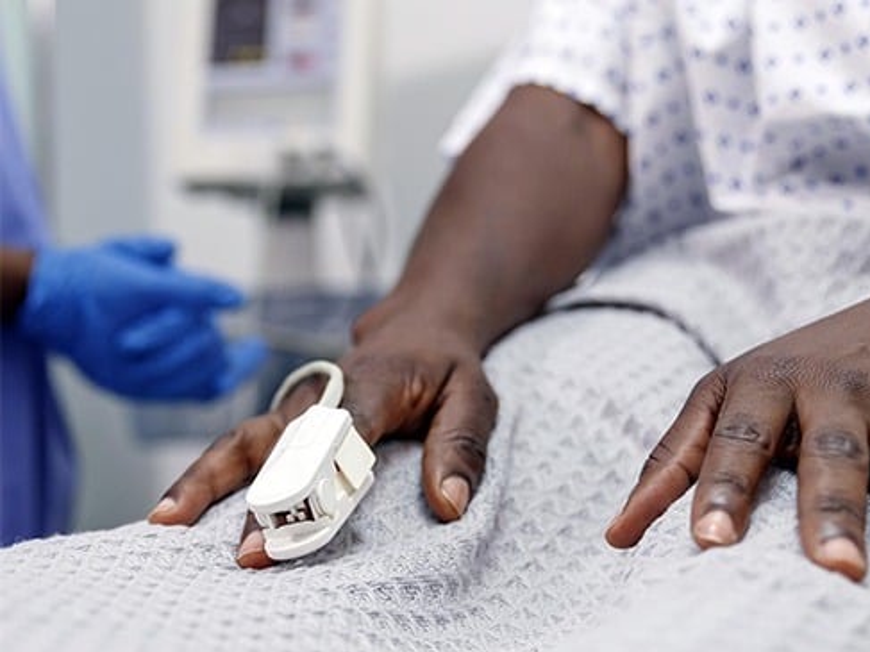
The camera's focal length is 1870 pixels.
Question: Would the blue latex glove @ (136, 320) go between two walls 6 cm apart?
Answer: no

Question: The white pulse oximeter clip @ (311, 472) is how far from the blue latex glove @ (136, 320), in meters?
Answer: 0.733 m

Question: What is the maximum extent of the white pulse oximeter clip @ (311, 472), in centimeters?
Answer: 7.1 cm

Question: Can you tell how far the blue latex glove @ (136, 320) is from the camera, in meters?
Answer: 1.356 m

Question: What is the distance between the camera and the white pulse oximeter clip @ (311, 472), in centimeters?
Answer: 65.8 cm

